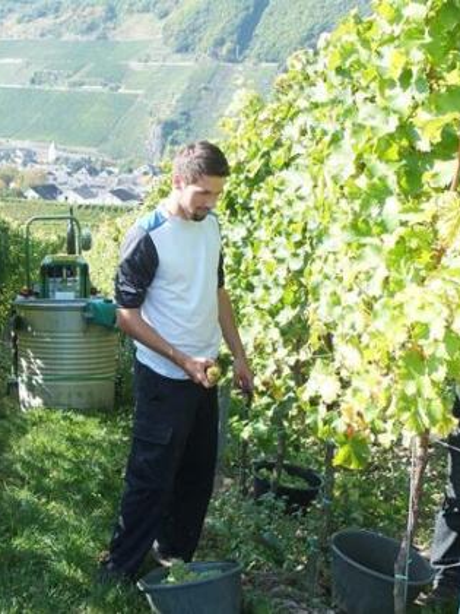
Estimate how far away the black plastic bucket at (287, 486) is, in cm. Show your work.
Endpoints: (253, 469), (321, 488)
Actual size ≈ 35.1 cm
Apparent size = √((321 − 253)² + (488 − 469)²) = 71 px
Focal length ≈ 900 px
Depth = focal length × actual size / apparent size = 900 × 35.1 / 71 = 444.9 cm
